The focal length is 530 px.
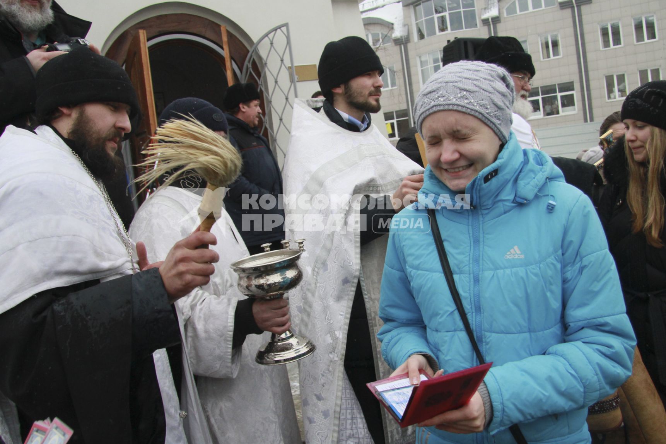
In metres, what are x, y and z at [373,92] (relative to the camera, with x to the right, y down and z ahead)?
(0.22, -0.71, 2.94)

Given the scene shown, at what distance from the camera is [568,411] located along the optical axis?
159cm

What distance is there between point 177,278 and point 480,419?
925 millimetres

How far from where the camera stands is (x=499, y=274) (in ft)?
5.37

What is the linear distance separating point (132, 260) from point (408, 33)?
28789mm

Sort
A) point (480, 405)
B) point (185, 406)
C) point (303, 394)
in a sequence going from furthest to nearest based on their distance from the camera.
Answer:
point (303, 394), point (185, 406), point (480, 405)

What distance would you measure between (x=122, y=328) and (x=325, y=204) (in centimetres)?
129

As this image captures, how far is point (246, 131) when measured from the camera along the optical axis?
4.87m

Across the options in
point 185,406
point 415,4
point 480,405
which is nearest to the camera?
point 480,405

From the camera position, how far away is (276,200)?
4.55m

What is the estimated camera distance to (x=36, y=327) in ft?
4.81

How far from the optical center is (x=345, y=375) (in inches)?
101

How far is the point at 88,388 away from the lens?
1512 mm

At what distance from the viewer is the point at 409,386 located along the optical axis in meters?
1.52

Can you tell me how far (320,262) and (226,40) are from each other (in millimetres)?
4098

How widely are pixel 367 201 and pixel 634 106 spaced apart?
1.48 metres

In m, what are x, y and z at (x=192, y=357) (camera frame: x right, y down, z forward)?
(-0.55, 0.53, 2.07)

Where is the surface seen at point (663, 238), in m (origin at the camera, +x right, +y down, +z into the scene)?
(1.57, 0.08, 2.57)

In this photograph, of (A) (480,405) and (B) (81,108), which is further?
(B) (81,108)

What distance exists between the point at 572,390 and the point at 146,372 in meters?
1.30

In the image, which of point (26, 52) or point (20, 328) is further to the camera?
point (26, 52)

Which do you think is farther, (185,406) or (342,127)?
(342,127)

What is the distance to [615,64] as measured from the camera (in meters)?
24.6
